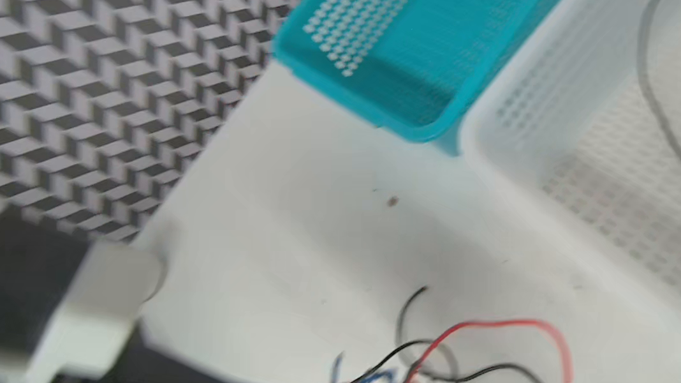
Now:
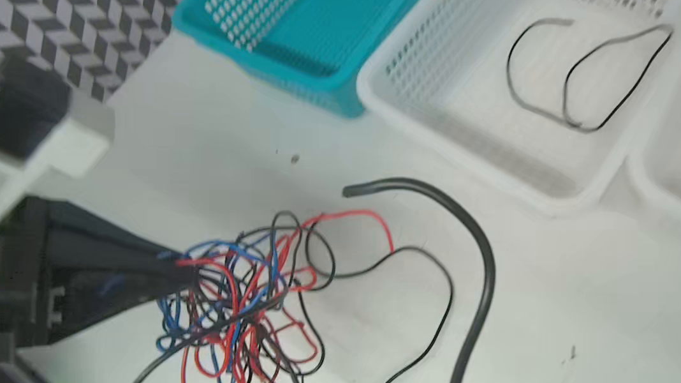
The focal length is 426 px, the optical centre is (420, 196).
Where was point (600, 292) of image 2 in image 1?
out of view
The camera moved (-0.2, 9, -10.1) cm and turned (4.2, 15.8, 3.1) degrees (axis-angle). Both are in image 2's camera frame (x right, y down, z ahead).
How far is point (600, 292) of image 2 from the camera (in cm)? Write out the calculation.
Same point in image 1: out of view, so can't triangulate
Depth by eye ≈ 41.5 cm
